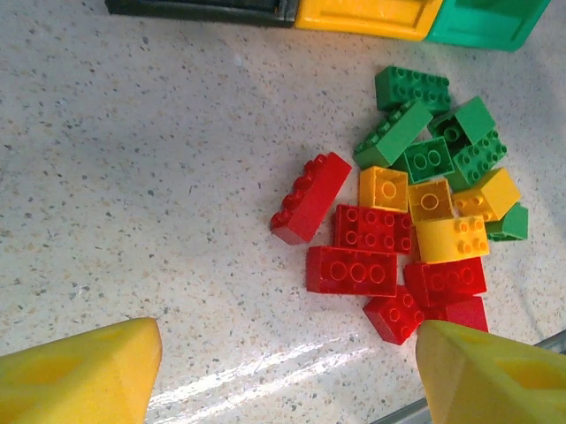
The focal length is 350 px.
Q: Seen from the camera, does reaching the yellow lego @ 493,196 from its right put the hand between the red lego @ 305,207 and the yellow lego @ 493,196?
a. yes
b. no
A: b
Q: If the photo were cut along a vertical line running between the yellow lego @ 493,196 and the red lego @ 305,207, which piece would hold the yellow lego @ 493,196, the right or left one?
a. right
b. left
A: a
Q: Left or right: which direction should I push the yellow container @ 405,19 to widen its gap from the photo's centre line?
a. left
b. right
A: b
